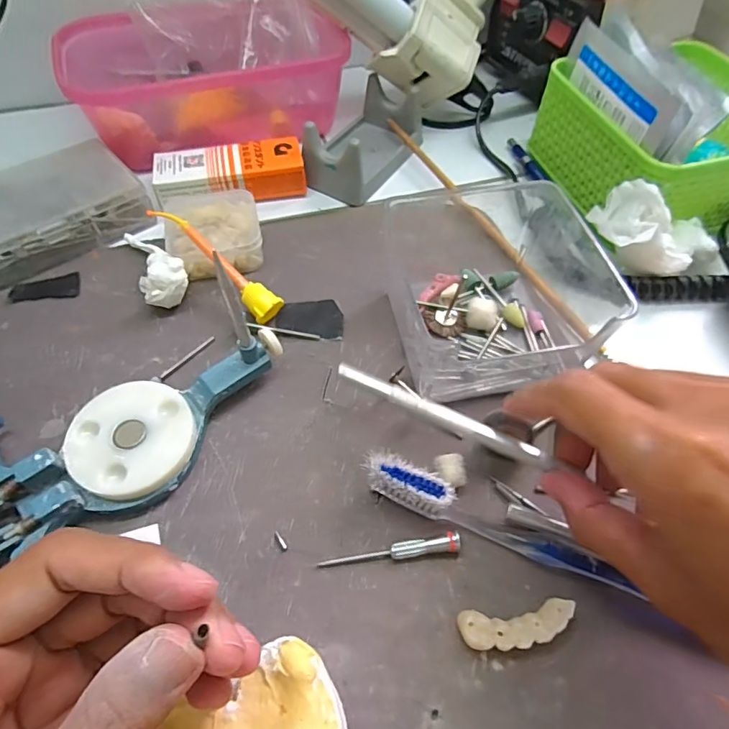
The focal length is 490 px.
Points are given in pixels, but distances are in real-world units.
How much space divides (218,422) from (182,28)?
0.28 m

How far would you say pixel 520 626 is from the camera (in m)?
0.19

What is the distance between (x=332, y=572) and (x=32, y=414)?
0.544 feet

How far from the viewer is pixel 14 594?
126mm

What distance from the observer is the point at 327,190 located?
34.3 cm

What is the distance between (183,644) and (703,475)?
0.458ft

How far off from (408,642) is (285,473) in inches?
3.47

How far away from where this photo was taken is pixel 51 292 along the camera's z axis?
0.927ft

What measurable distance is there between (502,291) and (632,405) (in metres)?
0.15

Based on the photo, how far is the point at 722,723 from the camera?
0.18 m

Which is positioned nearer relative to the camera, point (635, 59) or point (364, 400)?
point (364, 400)

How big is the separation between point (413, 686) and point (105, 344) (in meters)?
0.23

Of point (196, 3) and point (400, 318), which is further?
point (196, 3)

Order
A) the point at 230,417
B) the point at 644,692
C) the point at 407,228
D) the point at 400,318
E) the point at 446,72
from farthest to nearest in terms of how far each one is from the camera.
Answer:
the point at 446,72, the point at 407,228, the point at 400,318, the point at 230,417, the point at 644,692

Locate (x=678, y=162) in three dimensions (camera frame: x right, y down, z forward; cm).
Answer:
(17.6, -11.4, 27.4)

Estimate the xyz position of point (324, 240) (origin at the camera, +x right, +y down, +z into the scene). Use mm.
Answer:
(-26, -81, 320)

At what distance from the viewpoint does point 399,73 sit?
354mm

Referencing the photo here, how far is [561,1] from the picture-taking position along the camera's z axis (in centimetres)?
36.0

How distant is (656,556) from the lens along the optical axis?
150 mm

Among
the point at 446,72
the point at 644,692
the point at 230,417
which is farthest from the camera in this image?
the point at 446,72

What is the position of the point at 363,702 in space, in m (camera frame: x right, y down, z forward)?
(0.000, 0.125, 0.180)

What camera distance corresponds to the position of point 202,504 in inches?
8.64

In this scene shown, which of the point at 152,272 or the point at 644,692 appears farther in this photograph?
the point at 152,272
